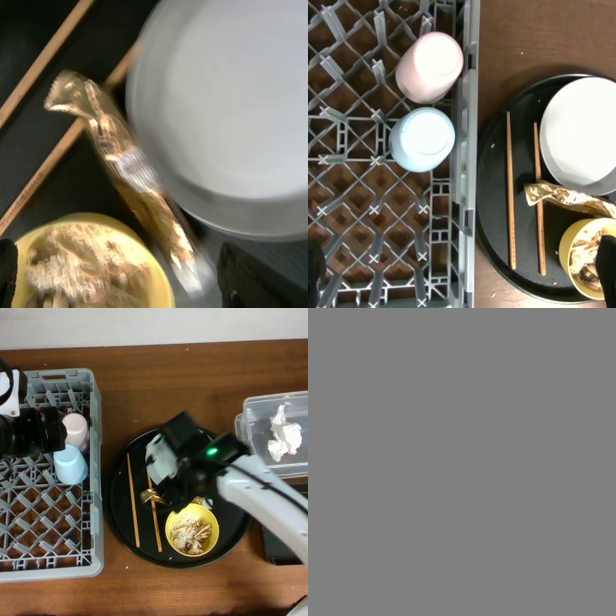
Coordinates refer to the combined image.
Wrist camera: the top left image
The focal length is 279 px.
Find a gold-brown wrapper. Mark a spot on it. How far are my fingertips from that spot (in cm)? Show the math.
Where the fingertips would meet: pixel (115, 254), depth ≈ 9.5 cm
Gold-brown wrapper: pixel (118, 162), depth ≈ 18.0 cm
Forward = object depth − fingertip depth = 18.0 − 9.5 = 8.5 cm
Right of the fingertips ≈ 0.2 cm
Down from the fingertips ≈ -2.8 cm
Straight-line distance = √(forward² + right² + down²) = √(8.5² + 0.2² + (-2.8)²) = 9.0 cm
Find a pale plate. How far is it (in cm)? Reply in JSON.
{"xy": [264, 111], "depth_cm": 19.5}
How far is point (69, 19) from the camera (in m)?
0.19
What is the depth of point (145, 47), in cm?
18.8
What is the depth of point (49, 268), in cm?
20.8
